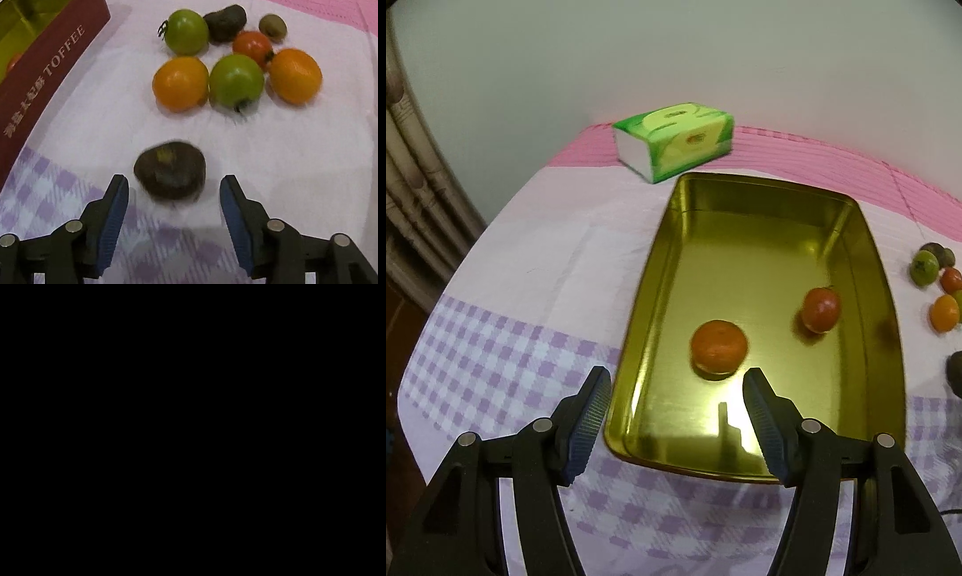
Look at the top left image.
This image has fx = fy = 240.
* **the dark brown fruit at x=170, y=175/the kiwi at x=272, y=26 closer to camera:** dark brown fruit
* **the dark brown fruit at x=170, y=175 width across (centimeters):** 3.8
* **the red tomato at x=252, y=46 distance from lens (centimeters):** 16.0
